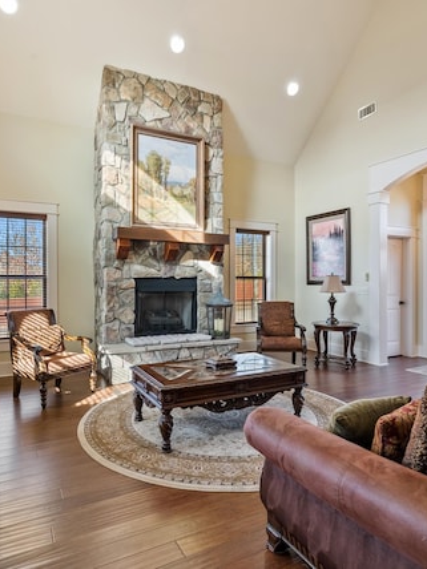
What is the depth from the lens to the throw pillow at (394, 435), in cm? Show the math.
Edge pixels: (409, 399), (393, 461)
Physical span across the line of sight ≈ 23.6 cm
Span in the image = √((409 − 393)² + (461 − 399)²) = 64 px
Focal length ≈ 390 px
Distance from the camera = focal length × physical span ÷ span in the image = 390 × 23.6 ÷ 64 = 143.8 cm
